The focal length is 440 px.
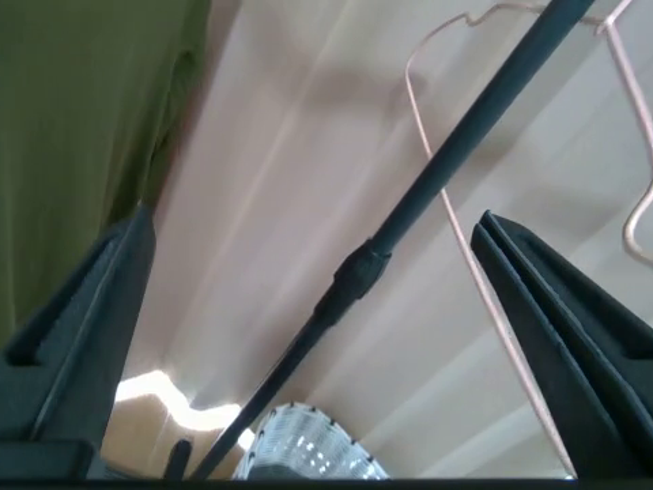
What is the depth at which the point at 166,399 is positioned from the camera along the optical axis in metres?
0.996

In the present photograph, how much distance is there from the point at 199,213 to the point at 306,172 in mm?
192

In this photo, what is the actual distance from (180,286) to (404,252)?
0.417 metres

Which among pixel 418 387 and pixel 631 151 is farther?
pixel 418 387

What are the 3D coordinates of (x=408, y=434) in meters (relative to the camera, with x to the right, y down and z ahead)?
(0.195, 0.458, 1.078)

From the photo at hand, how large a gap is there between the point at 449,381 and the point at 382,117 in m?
0.606

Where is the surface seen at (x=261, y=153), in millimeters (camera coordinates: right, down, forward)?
(-94, -132, 627)

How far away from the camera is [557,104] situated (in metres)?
0.593

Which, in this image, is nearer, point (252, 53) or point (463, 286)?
point (252, 53)

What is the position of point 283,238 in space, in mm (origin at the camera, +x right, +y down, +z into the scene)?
(-73, -10, 734)

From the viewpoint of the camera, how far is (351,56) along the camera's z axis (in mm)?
541

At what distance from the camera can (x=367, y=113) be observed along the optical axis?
58.9 centimetres

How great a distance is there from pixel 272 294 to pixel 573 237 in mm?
510

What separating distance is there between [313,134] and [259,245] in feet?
0.753

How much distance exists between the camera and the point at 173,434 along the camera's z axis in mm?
966

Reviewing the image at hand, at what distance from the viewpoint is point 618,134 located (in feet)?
2.026

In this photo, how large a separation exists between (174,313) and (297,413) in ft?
1.088

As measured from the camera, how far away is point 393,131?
60.5 cm

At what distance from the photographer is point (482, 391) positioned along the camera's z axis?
94.3cm

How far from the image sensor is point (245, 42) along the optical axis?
0.529 metres
